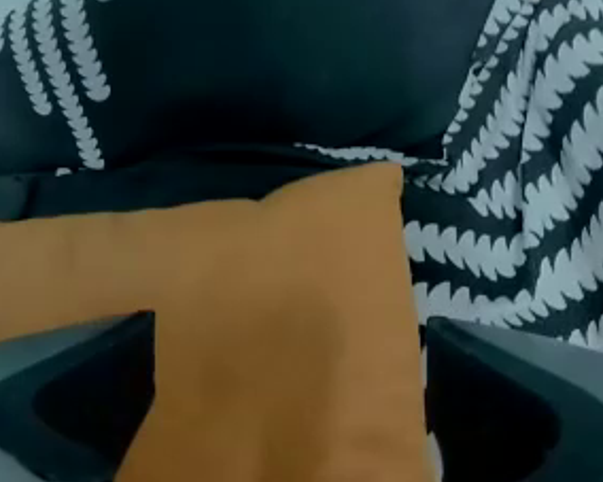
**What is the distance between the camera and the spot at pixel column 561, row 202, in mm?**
216 mm

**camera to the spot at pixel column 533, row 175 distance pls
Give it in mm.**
237 mm

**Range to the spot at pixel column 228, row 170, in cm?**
36.3 cm

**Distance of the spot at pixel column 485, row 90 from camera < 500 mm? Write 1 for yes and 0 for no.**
1

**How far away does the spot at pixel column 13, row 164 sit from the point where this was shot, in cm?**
46.9 cm

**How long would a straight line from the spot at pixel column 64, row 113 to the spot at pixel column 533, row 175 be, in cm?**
59.3 cm

